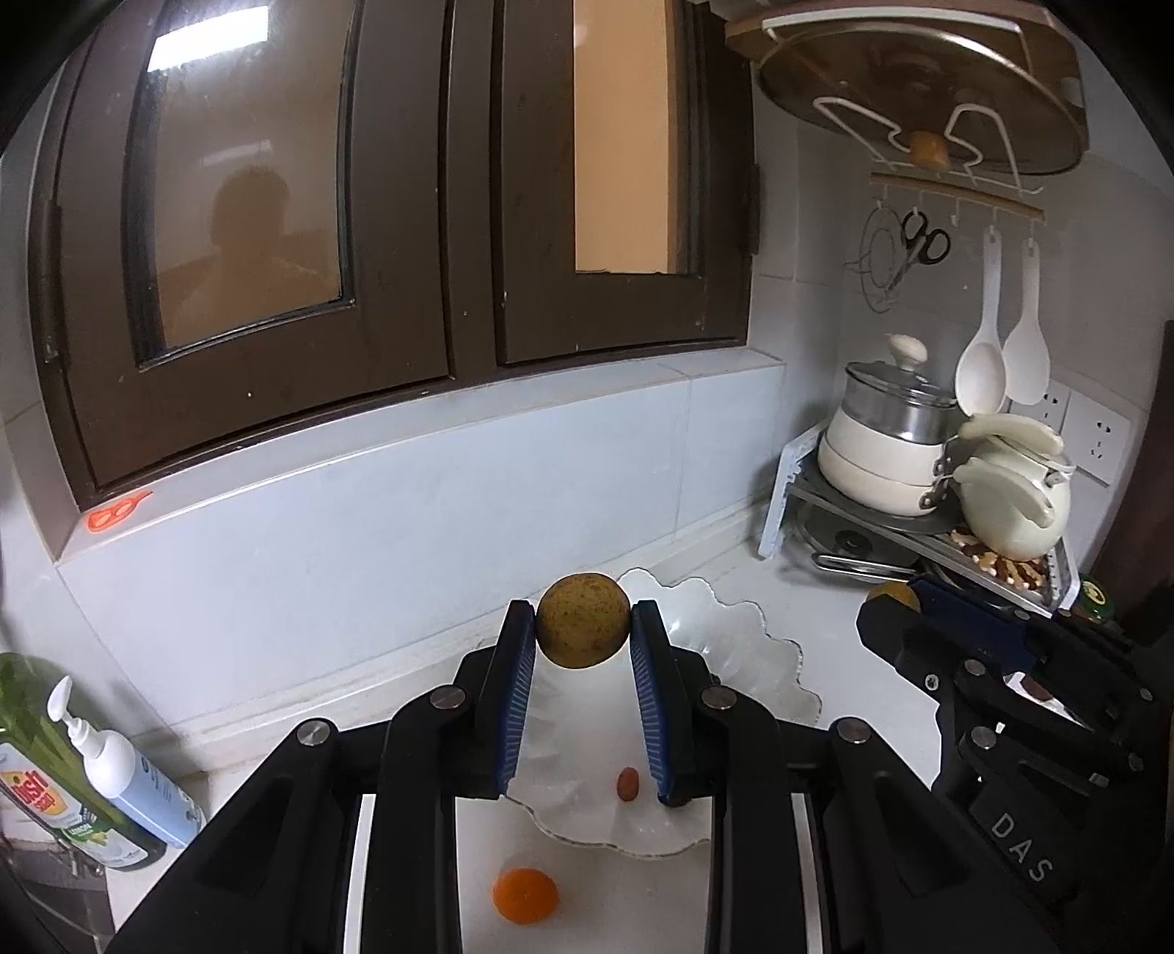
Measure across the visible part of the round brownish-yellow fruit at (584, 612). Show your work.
Physical size ≈ 2.6 cm
Edge pixels: (584, 573), (584, 668)
Apparent size = 668 − 573 = 95 px
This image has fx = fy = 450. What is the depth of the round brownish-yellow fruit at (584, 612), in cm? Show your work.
Distance = focal length × physical size ÷ apparent size = 450 × 2.6 ÷ 95 = 12.3 cm
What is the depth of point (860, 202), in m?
0.394
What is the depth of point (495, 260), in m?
0.338
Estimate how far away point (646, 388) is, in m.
0.401
